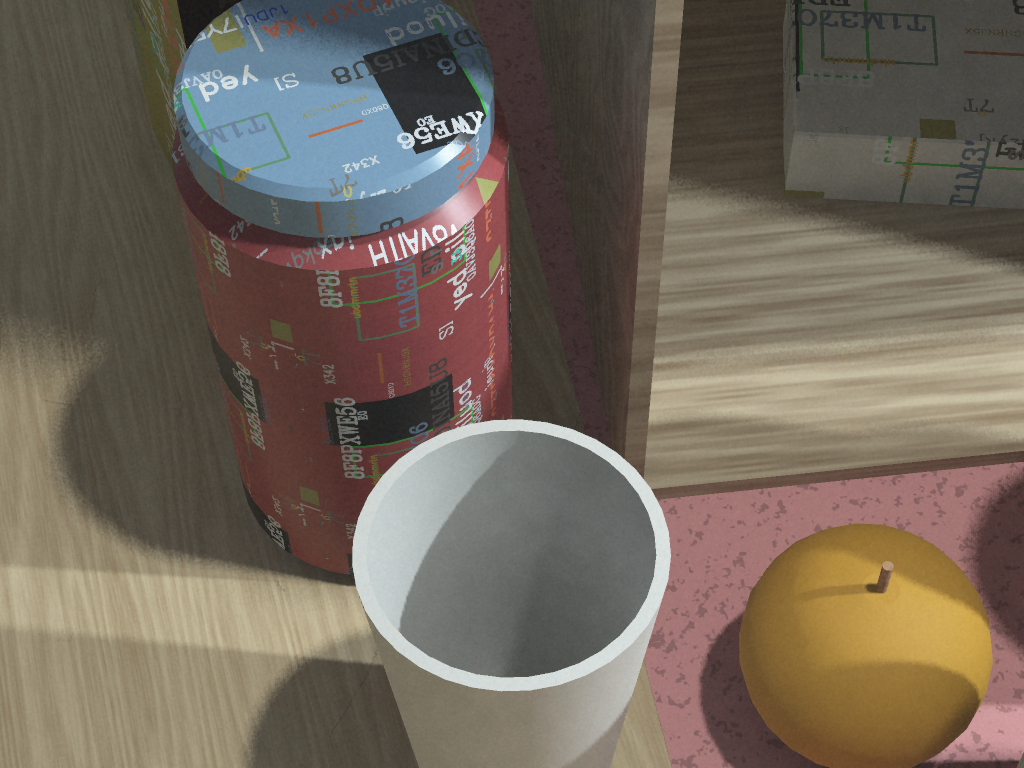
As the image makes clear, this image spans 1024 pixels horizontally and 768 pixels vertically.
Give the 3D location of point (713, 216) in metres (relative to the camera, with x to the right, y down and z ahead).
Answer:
(0.061, -0.051, 0.567)

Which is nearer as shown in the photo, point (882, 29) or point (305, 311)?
point (305, 311)

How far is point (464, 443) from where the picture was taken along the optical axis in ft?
1.330

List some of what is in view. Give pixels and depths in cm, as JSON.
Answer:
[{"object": "jar", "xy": [345, 245], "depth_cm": 39.3}]

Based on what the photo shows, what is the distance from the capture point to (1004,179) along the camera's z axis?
1.829 feet

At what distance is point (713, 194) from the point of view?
1.879ft

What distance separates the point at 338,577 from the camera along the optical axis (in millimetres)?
499

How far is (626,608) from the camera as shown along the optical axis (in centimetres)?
41.9

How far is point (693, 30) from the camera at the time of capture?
61.6cm

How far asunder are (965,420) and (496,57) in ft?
0.658

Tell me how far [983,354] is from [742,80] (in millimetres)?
127

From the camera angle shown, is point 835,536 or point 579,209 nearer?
point 835,536

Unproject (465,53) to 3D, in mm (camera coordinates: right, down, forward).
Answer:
(-10, -71, 404)

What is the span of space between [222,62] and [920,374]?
0.229 meters

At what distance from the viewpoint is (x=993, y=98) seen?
0.557 m

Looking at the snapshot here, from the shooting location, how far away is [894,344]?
537 mm

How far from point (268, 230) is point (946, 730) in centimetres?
19.2

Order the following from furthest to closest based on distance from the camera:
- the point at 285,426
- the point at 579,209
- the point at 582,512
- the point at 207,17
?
the point at 579,209 → the point at 207,17 → the point at 285,426 → the point at 582,512
